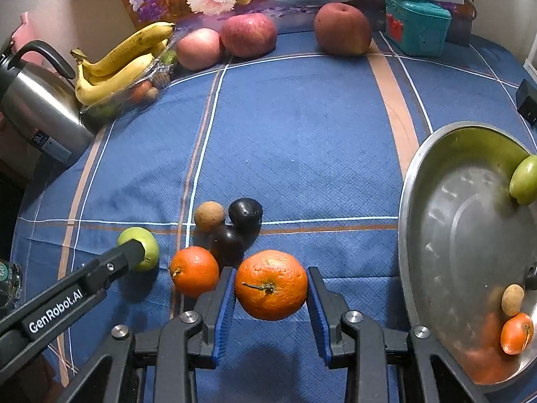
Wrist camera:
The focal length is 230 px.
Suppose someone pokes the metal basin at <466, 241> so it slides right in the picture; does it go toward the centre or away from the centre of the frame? away from the centre
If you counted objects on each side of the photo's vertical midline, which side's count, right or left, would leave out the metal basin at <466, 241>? left
